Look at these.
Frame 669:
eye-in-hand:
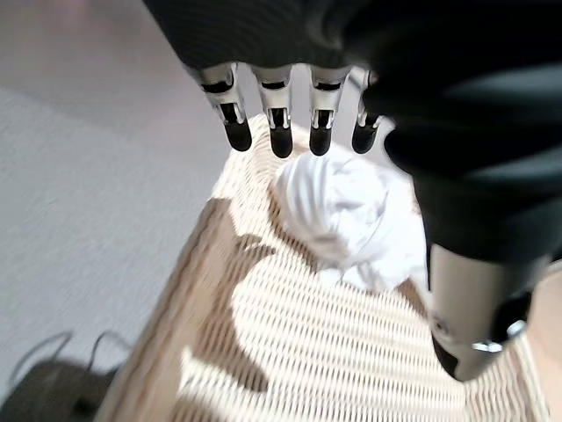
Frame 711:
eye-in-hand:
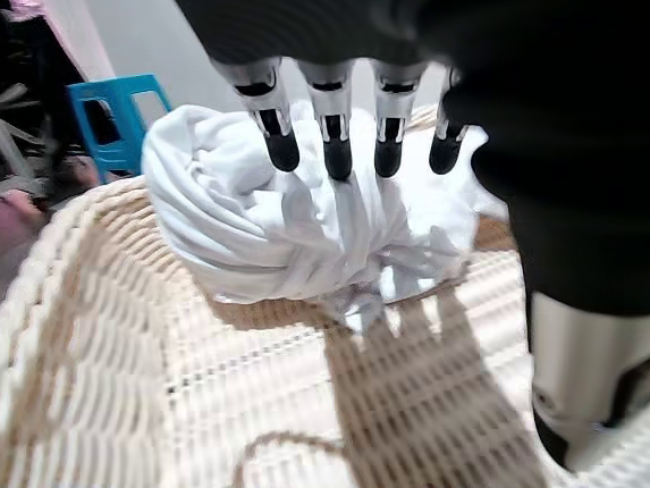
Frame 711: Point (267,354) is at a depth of 7.9 inches.
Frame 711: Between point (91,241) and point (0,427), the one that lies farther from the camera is point (91,241).
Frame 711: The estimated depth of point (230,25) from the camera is 3.0 inches.
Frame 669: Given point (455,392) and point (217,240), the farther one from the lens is point (455,392).
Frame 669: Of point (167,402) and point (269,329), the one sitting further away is point (269,329).
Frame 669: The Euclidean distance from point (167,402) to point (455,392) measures 11.2 inches.
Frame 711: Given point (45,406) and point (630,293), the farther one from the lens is point (45,406).
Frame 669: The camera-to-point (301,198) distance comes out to 10.3 inches.
